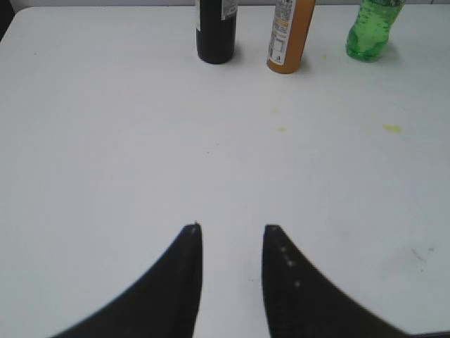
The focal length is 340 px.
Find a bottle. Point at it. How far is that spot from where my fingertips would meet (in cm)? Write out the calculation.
Where the fingertips would meet: pixel (231, 248), depth ~ 12.0 cm
Bottle: pixel (292, 15), depth ~ 45.4 cm
Forward = object depth - fingertip depth = 45.4 - 12.0 = 33.4 cm
Right of the fingertips ~ 8.6 cm
Down from the fingertips ~ -21.6 cm
Straight-line distance = sqrt(forward**2 + right**2 + down**2) = sqrt(33.4**2 + 8.6**2 + (-21.6)**2) = 40.7 cm
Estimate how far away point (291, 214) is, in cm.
36.7
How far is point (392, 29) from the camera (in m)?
0.62
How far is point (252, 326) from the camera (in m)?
0.30
